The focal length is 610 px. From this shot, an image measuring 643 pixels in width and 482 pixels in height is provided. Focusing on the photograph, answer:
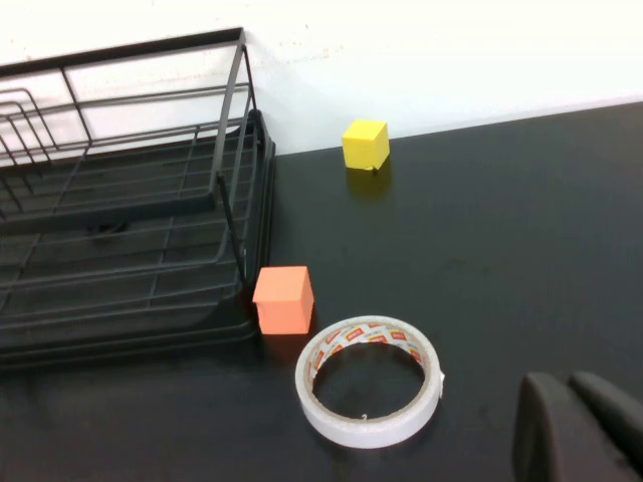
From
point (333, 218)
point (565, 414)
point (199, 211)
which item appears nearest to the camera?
point (565, 414)

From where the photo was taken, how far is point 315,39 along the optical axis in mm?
632

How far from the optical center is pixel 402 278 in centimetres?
49.5

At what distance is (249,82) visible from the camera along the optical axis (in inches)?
26.01

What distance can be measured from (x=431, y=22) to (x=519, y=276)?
291mm

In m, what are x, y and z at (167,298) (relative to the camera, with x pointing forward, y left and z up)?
(0.489, 0.122, -0.035)

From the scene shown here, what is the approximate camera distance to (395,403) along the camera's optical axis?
1.333ft

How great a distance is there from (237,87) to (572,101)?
0.37 meters

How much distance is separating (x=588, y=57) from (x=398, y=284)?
351 mm

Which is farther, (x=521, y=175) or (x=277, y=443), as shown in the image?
(x=521, y=175)

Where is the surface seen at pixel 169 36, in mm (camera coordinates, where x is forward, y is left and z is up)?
(632, 155, 225)

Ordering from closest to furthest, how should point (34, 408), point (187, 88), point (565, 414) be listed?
point (565, 414)
point (34, 408)
point (187, 88)

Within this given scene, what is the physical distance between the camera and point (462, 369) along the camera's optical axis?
0.42 meters

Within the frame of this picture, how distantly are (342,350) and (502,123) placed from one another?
1.138 feet

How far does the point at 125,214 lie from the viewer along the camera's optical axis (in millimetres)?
390

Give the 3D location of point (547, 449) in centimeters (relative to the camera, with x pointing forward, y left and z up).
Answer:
(9.5, -3.5, -3.0)

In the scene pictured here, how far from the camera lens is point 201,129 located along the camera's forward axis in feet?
2.27

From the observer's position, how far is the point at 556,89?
2.182 feet

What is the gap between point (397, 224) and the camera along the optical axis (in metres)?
0.55

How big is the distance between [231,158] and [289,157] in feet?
0.21

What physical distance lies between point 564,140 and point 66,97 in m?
0.53

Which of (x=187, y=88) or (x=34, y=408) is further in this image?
(x=187, y=88)

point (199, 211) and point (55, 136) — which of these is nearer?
point (199, 211)
